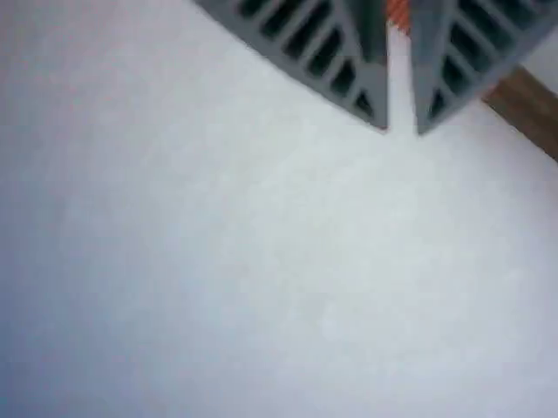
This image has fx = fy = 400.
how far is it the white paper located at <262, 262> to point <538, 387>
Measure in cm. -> Roughly 12.3 centimetres
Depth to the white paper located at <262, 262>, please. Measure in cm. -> Roughly 17.3 centimetres
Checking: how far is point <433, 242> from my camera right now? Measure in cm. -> Roughly 18.0 centimetres
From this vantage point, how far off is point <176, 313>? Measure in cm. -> Roughly 16.4 centimetres
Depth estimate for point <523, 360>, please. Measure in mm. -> Roughly 164 millimetres
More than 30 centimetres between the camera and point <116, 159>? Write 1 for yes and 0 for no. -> 0
